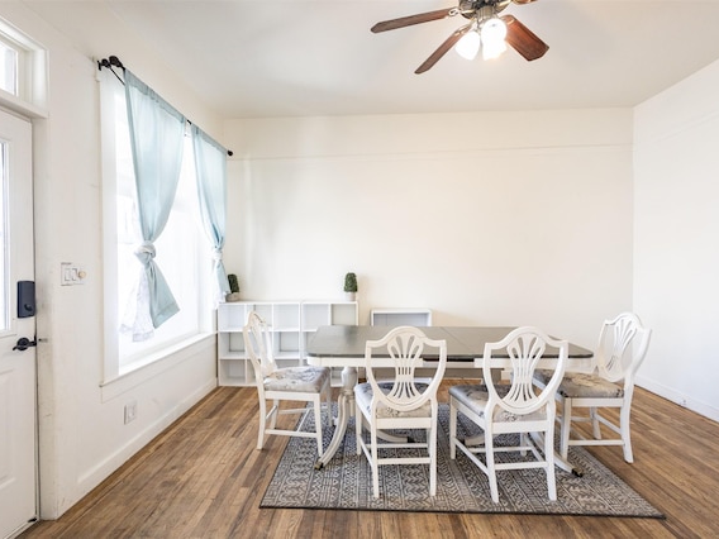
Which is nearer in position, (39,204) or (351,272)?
(39,204)

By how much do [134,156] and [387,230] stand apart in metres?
2.55

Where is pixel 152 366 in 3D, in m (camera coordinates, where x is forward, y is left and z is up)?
(2.55, 1.58, -0.74)

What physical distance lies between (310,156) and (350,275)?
146 centimetres

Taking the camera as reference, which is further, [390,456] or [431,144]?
[431,144]

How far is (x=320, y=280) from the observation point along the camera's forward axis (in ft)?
13.1

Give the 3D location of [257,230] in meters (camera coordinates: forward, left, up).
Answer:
(3.99, 1.21, 0.45)

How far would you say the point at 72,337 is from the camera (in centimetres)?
185

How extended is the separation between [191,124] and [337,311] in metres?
2.37

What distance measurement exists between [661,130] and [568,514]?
12.3ft

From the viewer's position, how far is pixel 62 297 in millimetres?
1778

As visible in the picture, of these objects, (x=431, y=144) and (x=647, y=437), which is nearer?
(x=647, y=437)

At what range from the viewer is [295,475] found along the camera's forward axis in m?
2.12

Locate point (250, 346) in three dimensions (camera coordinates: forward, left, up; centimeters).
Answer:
(236, 77, -53)

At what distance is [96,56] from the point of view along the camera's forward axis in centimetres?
207

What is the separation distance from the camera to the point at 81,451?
6.20 ft

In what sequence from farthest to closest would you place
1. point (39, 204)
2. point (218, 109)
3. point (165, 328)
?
point (218, 109) > point (165, 328) > point (39, 204)

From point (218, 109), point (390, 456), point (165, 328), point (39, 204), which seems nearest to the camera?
point (39, 204)

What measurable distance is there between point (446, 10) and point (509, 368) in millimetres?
2047

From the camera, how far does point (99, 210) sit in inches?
81.2

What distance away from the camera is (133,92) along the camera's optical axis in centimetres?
227

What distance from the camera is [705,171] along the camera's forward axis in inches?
124

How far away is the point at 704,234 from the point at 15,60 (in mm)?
5020
